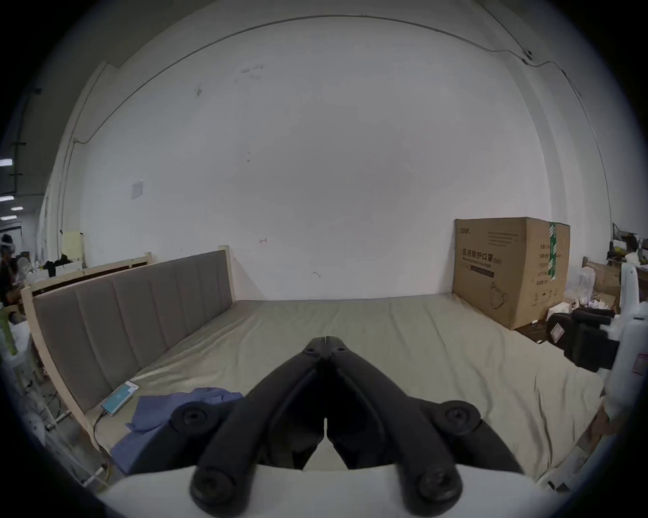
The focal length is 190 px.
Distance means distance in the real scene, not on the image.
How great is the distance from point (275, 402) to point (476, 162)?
1620mm

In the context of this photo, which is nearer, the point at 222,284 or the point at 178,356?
the point at 178,356

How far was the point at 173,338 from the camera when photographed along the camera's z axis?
625 mm

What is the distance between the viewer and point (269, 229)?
1171 mm

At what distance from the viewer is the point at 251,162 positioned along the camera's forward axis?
1.111 meters

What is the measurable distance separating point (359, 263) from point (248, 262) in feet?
2.360

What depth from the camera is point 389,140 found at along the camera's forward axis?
102.5cm

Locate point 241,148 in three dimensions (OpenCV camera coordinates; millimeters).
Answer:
(-566, -769, 1099)

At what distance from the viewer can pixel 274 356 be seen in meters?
0.614

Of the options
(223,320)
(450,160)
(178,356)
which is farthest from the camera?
(450,160)

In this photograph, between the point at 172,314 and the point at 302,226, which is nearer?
the point at 172,314

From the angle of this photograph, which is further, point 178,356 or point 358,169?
point 358,169

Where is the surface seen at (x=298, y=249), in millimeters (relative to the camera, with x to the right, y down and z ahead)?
(-157, -68, 1177)

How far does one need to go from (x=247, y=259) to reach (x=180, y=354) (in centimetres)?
75.7

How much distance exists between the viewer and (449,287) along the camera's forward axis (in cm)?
114.1

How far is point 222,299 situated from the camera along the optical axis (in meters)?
1.068

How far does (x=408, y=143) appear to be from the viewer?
1.016m

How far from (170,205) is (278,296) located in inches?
46.12

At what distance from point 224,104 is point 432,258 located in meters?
1.917

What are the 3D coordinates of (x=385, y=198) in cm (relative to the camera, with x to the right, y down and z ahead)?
(37.4, -37.2, 109.0)

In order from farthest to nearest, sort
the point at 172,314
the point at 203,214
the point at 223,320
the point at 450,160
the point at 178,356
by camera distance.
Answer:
1. the point at 203,214
2. the point at 450,160
3. the point at 223,320
4. the point at 172,314
5. the point at 178,356

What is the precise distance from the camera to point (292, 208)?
114.2cm

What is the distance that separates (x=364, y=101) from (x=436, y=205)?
84.7 cm
